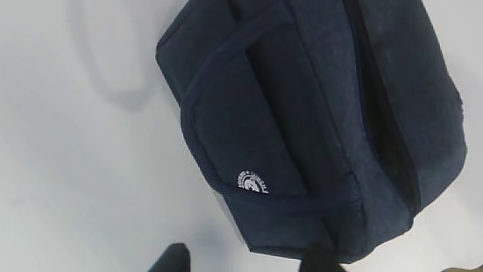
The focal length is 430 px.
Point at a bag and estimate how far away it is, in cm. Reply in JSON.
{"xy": [308, 113], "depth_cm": 27.7}
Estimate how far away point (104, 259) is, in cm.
38.3
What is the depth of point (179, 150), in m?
0.41
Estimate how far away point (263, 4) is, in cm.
25.7
